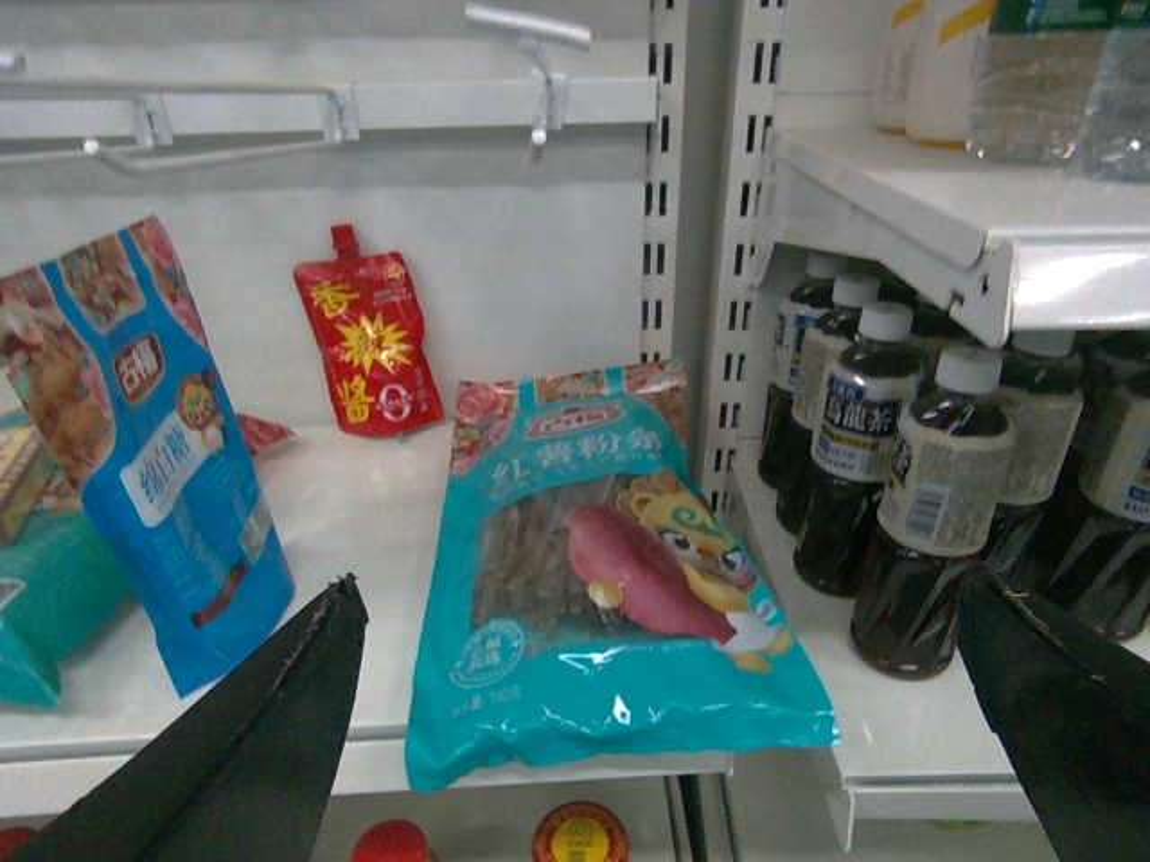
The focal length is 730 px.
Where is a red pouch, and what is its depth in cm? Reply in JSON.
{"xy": [369, 343], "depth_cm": 59.7}
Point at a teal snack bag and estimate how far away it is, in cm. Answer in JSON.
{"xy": [611, 575], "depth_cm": 39.4}
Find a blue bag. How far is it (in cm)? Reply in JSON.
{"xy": [153, 433], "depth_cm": 34.8}
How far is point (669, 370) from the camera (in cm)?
63.5
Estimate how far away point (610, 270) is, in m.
0.606
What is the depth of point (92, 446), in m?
0.308
